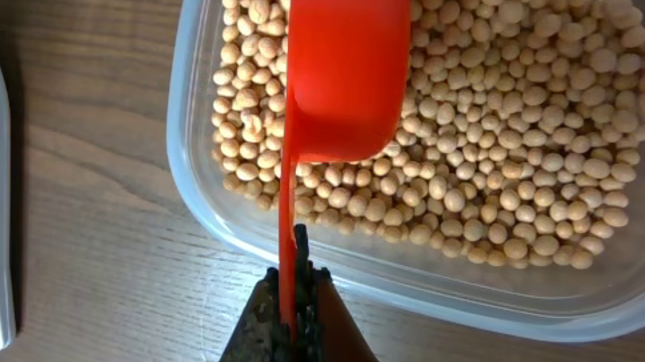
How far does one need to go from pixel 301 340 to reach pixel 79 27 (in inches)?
8.67

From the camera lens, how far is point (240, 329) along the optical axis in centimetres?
7.0

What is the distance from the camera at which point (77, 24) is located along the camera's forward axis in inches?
8.51

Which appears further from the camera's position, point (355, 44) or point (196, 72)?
point (196, 72)

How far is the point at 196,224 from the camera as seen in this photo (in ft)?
0.75

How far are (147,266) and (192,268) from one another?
1.12 inches

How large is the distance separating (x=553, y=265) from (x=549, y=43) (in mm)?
70

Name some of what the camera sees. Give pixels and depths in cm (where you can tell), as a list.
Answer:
- clear plastic tub [187,131]
- red plastic scoop [345,52]: 10.1 cm

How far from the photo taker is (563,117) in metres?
0.14

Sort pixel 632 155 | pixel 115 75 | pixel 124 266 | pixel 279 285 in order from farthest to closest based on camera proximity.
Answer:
pixel 124 266
pixel 115 75
pixel 632 155
pixel 279 285

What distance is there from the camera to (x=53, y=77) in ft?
0.74

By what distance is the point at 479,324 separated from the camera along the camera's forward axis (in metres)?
0.14

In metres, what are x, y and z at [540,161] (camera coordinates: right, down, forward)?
(0.070, -0.007, 0.147)

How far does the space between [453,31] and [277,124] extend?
0.06 meters

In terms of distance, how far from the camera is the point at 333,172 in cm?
15.3

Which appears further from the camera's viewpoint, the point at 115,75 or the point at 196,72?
the point at 115,75

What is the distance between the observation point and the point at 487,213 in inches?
6.09

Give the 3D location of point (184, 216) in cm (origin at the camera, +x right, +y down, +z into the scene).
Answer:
(-7.5, 1.9, 22.9)
